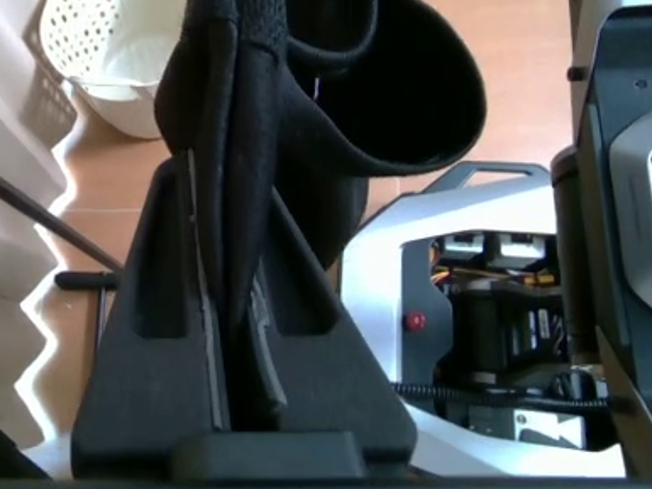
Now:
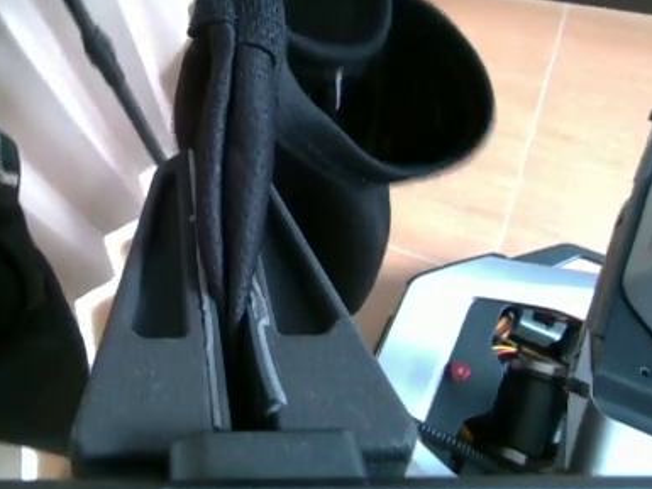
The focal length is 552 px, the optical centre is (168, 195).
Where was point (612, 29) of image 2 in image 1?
out of view
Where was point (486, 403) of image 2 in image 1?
[447, 340]
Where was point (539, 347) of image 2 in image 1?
[465, 263]
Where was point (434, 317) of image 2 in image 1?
[374, 275]
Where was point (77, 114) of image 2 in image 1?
out of view
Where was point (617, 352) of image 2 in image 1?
[650, 360]
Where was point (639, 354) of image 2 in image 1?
out of view
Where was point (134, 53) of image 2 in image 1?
out of view
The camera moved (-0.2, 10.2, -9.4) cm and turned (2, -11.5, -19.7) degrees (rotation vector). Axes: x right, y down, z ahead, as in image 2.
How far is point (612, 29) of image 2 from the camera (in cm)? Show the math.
In image 1: out of view, so can't triangulate
Estimated depth ≈ 138.4 cm
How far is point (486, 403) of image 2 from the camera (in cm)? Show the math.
In image 1: (447, 340)
Lens distortion: small
Corrected for the turn = (447, 340) rotated by (-2, 11.5, 19.7) degrees = (524, 499)
Shift in y = 499 − 403 = 96 px
Pixels from centre = 499 − 195 = 304 px
Depth = (focal length × move down − pixels from centre × move ahead) / shift = (552 × 10.2 − 304 × (-9.4)) / 96 = (5630.4 − (-2857.6)) / 96 = 8488 / 96 = 88.4 cm
